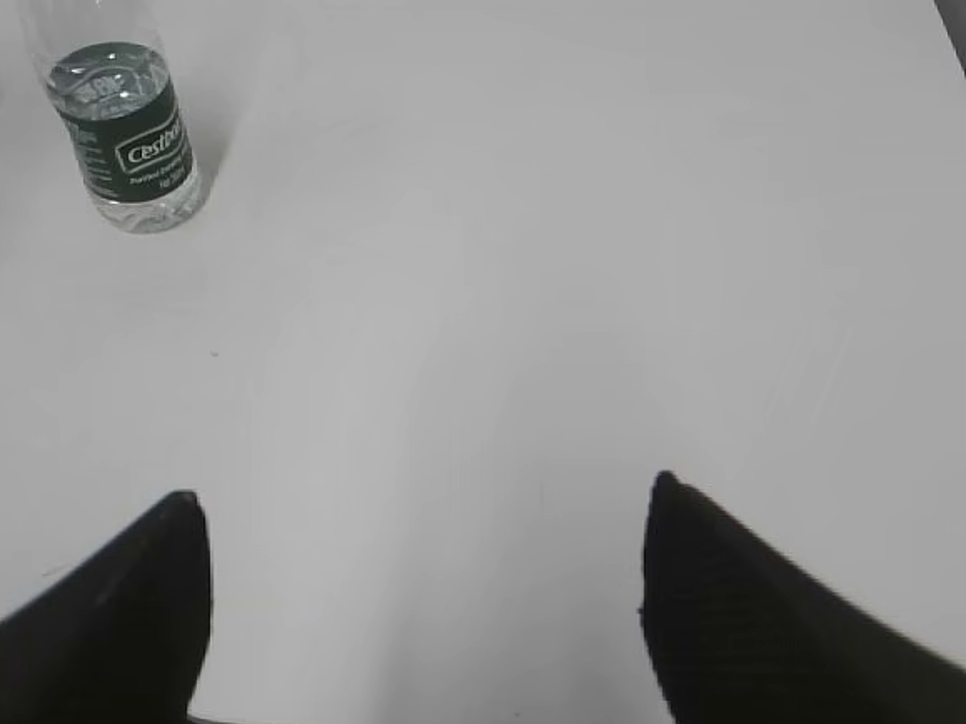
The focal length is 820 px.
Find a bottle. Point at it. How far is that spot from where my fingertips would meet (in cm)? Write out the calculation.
Where the fingertips would meet: at (427, 541), depth ~ 12.1 cm
Bottle: at (122, 134), depth ~ 39.0 cm
Ahead = object depth - fingertip depth = 39.0 - 12.1 = 26.9 cm
Right of the fingertips ~ -14.7 cm
Down from the fingertips ~ -13.7 cm
Distance = sqrt(ahead**2 + right**2 + down**2) = sqrt(26.9**2 + (-14.7)**2 + (-13.7)**2) = 33.6 cm
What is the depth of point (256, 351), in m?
0.40
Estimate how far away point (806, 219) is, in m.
0.45
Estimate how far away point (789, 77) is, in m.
0.53
